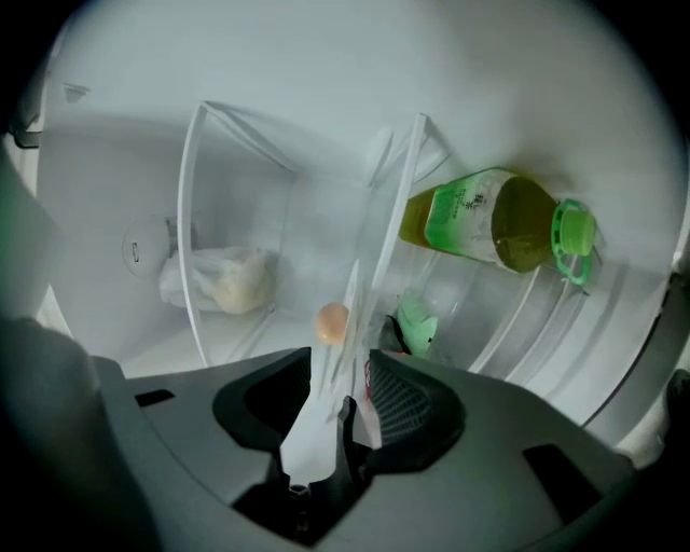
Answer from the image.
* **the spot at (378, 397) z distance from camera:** 84 mm
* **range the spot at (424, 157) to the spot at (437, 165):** 21 mm
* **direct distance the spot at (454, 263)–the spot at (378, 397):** 385 mm
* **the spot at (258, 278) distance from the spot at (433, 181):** 374 mm
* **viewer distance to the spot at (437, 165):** 152 mm
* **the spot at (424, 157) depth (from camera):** 144 mm
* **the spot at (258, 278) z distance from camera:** 337 mm
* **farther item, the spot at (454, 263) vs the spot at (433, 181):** The spot at (454, 263)
